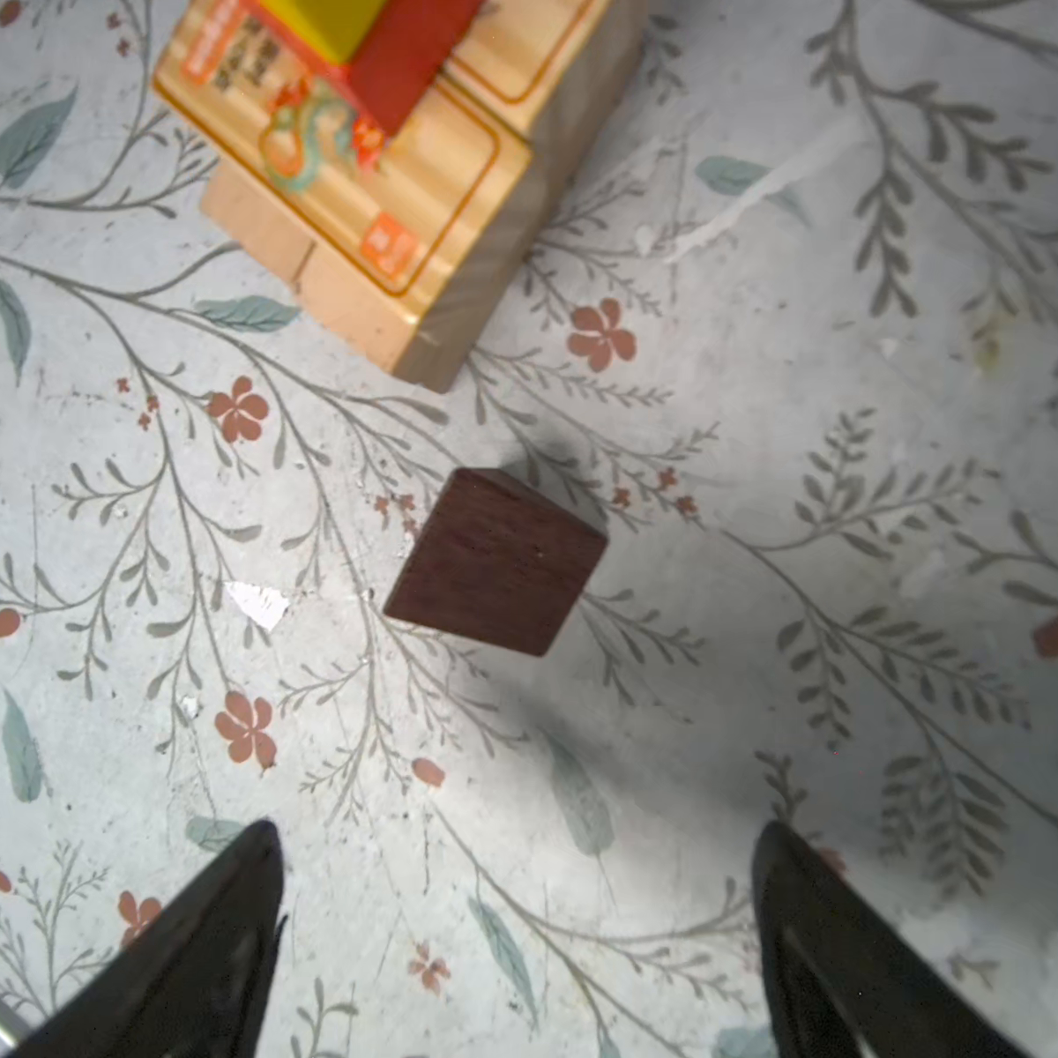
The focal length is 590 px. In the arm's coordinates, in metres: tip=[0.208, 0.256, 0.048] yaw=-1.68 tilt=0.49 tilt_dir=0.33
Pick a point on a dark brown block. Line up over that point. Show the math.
Dark brown block: pixel (505, 556)
Spot straight below the gripper: (551, 755)
Offset right in the picture ≈ -0.006 m
Offset up in the picture ≈ 0.043 m
Picture right, in the arm's axes = (cos(yaw), sin(yaw)) = (cos(-1.68), sin(-1.68)) = (-0.109, -0.994)
Picture up, in the arm's axes = (-sin(yaw), cos(yaw)) = (0.994, -0.109)
Move = offset right · picture right + offset up · picture up = -0.006 · (-0.109, -0.994) + 0.043 · (0.994, -0.109) = (0.043, 0.001) m
Goal = tip + move = (0.208, 0.256) + (0.043, 0.001) = (0.251, 0.257) m
Length of the move = √(0.043² + 0.001²) = 0.043 m
Lined up to begin with (within 0.02 m)? 0.043 ≥ 0.02, so no
